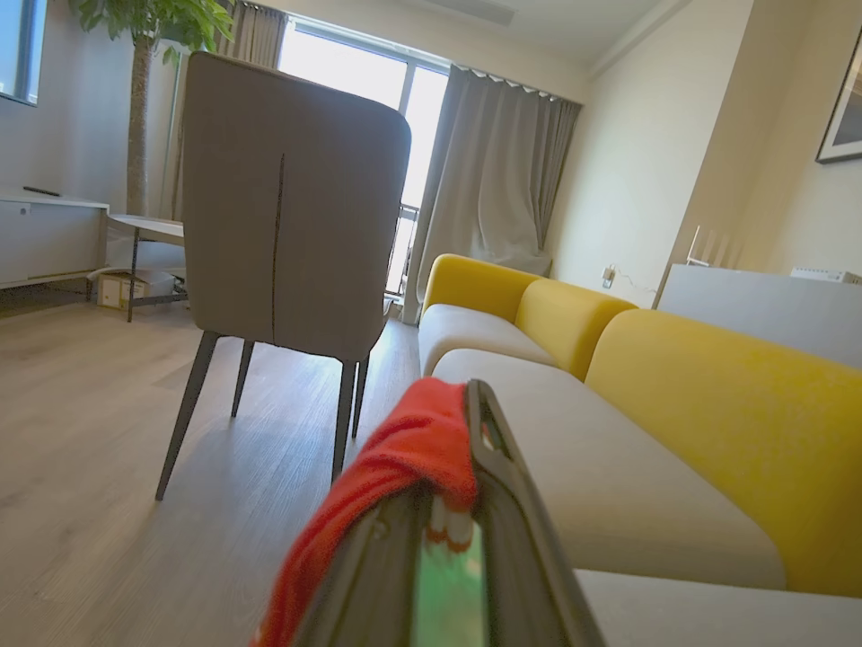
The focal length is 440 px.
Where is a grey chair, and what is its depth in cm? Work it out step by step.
Pixel: (287, 198)
Opposite edges: (187, 277), (383, 291)
Size in the image = √((383 - 187)² + (291 - 277)²) = 196 px
Real size ≈ 38.5 cm
Distance from the camera = focal length · real size / size in the image = 440 · 38.5 / 196 = 86.4 cm
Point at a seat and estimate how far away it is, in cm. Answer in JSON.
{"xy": [611, 486], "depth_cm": 78.1}
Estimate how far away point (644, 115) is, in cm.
257.3
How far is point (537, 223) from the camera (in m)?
3.609
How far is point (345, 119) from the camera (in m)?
0.762
